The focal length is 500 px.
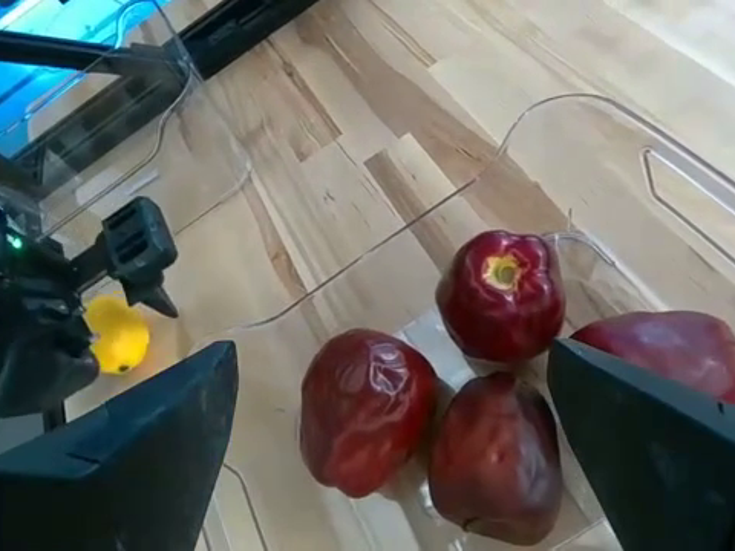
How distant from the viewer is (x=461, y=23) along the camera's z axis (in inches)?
16.94

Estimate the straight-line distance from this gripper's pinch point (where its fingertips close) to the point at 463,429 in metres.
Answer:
0.139

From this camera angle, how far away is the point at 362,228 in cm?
37.7

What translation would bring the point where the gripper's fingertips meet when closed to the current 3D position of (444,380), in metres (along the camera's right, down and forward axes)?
(0.040, 0.045, 0.198)

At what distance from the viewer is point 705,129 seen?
1.046 ft

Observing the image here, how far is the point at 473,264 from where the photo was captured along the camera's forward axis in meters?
0.239

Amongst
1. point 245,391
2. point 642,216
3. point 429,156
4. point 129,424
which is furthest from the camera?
point 429,156

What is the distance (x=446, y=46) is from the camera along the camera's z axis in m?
0.425

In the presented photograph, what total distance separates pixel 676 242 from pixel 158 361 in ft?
1.216

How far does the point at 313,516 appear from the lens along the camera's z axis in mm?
300

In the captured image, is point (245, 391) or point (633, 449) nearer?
point (633, 449)

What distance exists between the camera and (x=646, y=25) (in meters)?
0.366

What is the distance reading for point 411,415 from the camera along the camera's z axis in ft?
0.810

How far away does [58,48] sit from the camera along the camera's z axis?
445 millimetres

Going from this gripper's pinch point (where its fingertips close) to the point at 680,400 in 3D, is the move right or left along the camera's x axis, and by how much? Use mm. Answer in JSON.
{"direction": "right", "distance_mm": 40}

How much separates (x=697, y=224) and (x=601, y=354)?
0.252 metres

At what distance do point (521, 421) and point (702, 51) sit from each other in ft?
0.964

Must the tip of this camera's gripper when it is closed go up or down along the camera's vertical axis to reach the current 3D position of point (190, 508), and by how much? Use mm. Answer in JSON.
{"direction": "down", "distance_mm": 20}

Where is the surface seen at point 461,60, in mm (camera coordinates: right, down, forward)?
(78, -178, 413)

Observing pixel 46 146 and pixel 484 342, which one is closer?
pixel 484 342

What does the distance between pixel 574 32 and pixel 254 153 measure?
0.281 meters

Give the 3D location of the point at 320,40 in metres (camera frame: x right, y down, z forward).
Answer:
(-0.046, -0.231, 0.487)

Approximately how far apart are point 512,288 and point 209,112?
391mm

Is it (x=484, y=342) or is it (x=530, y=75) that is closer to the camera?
(x=484, y=342)

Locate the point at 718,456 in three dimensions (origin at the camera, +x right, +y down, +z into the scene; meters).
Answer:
(0.045, 0.023, 0.064)

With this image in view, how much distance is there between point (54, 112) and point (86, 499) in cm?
65.2

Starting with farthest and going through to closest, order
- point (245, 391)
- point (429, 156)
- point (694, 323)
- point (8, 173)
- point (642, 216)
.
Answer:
point (8, 173) → point (429, 156) → point (245, 391) → point (642, 216) → point (694, 323)
